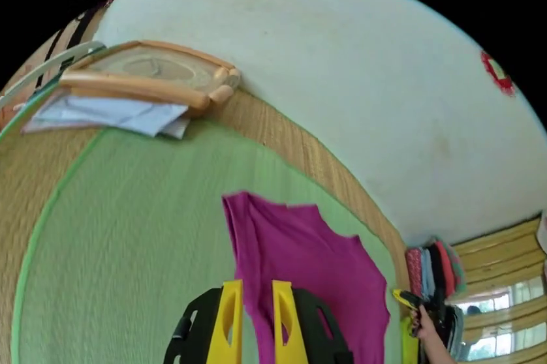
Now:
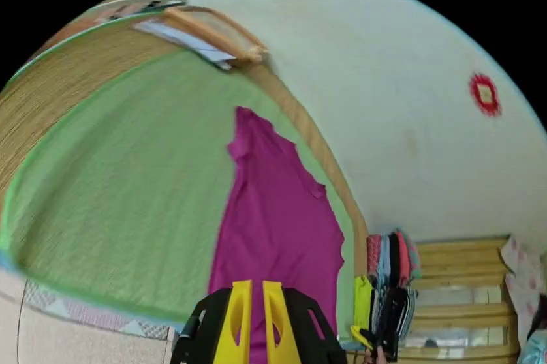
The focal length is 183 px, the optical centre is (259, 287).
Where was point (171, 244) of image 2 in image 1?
out of view
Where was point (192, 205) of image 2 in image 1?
out of view
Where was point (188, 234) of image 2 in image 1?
out of view
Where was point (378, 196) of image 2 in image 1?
[411, 211]
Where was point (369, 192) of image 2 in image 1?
[401, 209]
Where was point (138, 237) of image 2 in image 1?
out of view
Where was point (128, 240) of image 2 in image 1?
out of view
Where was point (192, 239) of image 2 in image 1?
out of view
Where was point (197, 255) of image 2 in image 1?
out of view
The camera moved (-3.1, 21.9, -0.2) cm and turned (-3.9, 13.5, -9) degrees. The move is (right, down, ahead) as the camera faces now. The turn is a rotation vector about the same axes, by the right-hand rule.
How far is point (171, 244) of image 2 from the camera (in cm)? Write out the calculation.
Same point in image 1: out of view, so can't triangulate
Depth ≈ 22.2 cm
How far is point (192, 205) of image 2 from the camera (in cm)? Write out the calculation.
Same point in image 1: out of view, so can't triangulate
Depth ≈ 24.4 cm
